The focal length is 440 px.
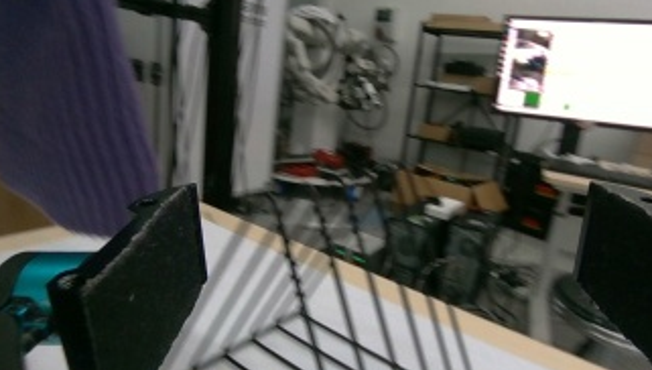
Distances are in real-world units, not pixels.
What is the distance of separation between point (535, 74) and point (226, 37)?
3.575ft

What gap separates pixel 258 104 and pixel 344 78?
3.100 feet

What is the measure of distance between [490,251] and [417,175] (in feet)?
3.17

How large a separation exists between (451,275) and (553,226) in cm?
44.1

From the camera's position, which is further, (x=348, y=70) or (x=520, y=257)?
(x=348, y=70)

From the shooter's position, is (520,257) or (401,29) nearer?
(520,257)

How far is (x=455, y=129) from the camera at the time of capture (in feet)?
10.48

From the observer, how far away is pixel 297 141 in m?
3.26

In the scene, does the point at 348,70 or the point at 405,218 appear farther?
the point at 348,70

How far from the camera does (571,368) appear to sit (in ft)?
1.40

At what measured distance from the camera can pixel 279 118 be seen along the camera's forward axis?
10.631ft

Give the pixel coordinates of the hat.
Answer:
(53, 76)

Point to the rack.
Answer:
(350,350)

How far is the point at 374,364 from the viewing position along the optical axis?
14.91 inches

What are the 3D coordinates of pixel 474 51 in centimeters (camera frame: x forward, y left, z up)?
(314.1, -107.0, 95.9)

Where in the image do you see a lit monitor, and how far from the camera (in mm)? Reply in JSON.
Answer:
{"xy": [604, 57], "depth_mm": 1472}

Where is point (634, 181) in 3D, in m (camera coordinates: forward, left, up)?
(1.310, -0.948, 0.009)

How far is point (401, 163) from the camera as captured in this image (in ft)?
11.02

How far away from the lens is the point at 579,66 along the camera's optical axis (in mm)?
1509

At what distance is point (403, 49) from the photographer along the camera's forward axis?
3.38 m
